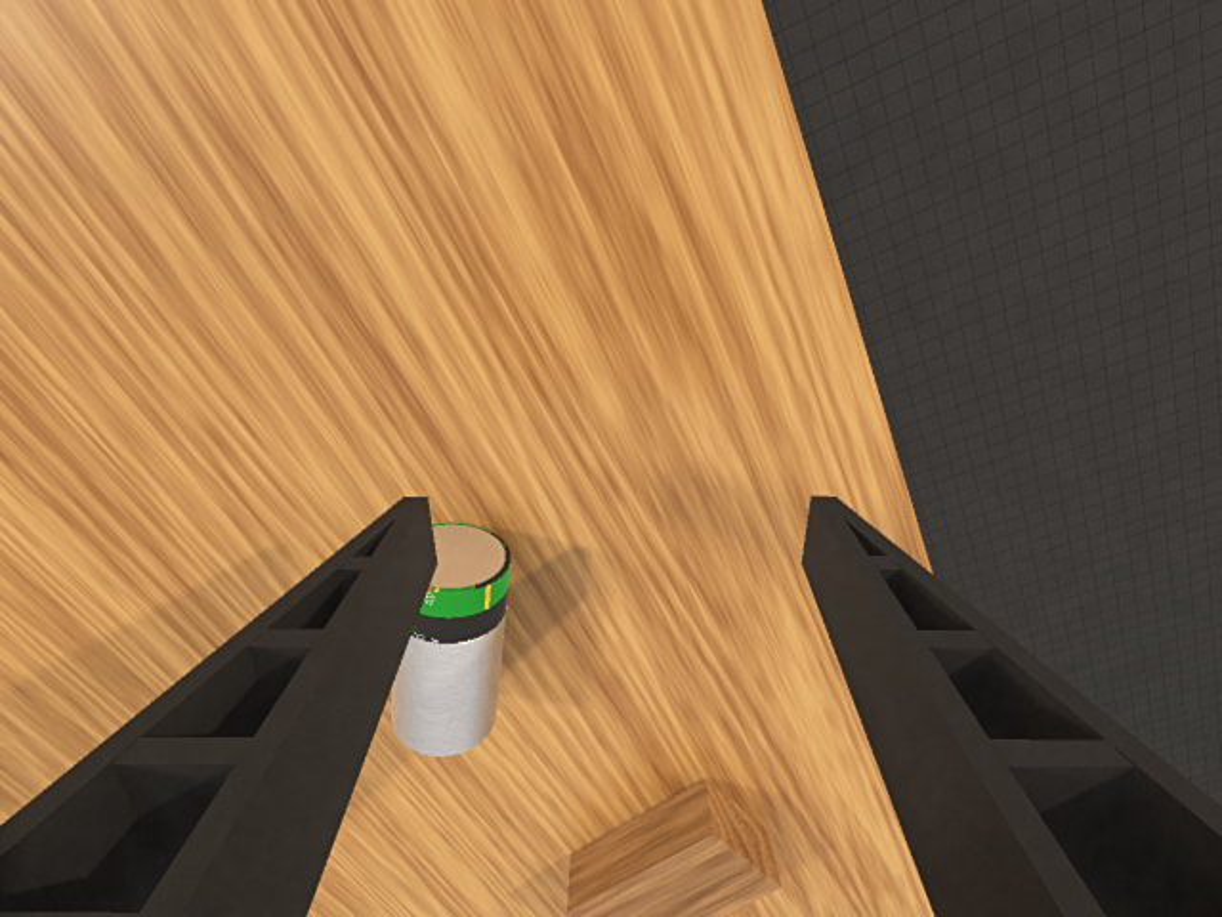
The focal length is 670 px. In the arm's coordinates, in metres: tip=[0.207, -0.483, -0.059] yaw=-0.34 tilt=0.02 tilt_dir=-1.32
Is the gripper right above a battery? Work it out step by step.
Battery: pixel (455, 646)
Where the gripper would land: (616, 438)
Error right in the picture ~ -0.034 m
Error up in the picture ~ -0.038 m
Picture right, in the arm's axes = (cos(yaw), sin(yaw)) = (cos(-0.34), sin(-0.34)) = (0.943, -0.333)
Picture up, in the arm's axes = (-sin(yaw), cos(yaw)) = (0.333, 0.943)
Move = error right * picture right + error up * picture up = -0.034 * (0.943, -0.333) + (-0.038) * (0.333, 0.943) = (-0.045, -0.025) m
Target = tip + move = (0.207, -0.483) + (-0.045, -0.025) = (0.162, -0.508) m
Distance to move = sqrt((-0.045)**2 + (-0.025)**2) = 0.051 m
Lined up (within 0.02 m)? 0.051 >= 0.02, so no
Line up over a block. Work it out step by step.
Block: pixel (676, 862)
Where the gripper would land: (616, 438)
Error right in the picture ~ 0.017 m
Error up in the picture ~ -0.123 m
Picture right, in the arm's axes = (cos(yaw), sin(yaw)) = (cos(-0.34), sin(-0.34)) = (0.943, -0.333)
Picture up, in the arm's axes = (-sin(yaw), cos(yaw)) = (0.333, 0.943)
Move = error right * picture right + error up * picture up = 0.017 * (0.943, -0.333) + (-0.123) * (0.333, 0.943) = (-0.025, -0.122) m
Target = tip + move = (0.207, -0.483) + (-0.025, -0.122) = (0.182, -0.605) m
Distance to move = sqrt((-0.025)**2 + (-0.122)**2) = 0.125 m
Already lined up (within 0.02 m)? 0.125 >= 0.02, so no
